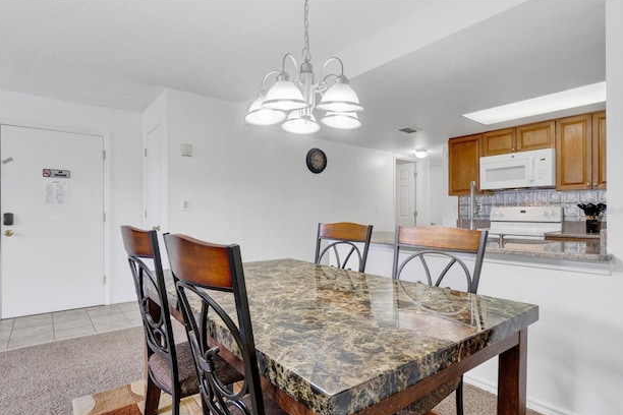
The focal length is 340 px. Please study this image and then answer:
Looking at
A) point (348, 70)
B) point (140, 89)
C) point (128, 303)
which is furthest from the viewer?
point (128, 303)

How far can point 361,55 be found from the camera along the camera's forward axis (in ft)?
7.64

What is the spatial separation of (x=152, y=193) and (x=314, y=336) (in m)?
3.33

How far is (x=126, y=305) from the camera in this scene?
372 cm

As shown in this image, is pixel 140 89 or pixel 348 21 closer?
pixel 348 21

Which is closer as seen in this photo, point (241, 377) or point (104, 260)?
point (241, 377)

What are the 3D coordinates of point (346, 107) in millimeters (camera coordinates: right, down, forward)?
(155, -442, 1506)

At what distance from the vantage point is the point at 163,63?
2654 mm

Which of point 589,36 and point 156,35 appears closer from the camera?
point 589,36

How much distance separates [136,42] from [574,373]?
319cm

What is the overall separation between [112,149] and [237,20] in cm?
251

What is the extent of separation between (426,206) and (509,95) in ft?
12.9

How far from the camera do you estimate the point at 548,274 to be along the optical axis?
5.58ft

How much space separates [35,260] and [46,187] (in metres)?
0.74

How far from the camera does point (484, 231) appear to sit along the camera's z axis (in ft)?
4.46

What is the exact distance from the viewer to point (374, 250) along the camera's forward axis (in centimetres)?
258

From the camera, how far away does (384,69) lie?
7.41 ft

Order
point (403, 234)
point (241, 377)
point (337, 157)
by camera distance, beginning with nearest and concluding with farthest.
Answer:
point (241, 377) → point (403, 234) → point (337, 157)

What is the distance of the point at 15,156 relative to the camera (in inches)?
129

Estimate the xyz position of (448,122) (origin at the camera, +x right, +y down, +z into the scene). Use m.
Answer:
(1.49, -0.92, 3.71)

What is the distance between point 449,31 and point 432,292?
1.43 meters

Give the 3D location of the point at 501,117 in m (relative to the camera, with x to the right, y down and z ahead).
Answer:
(2.14, -1.01, 3.84)

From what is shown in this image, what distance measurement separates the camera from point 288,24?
6.88 feet
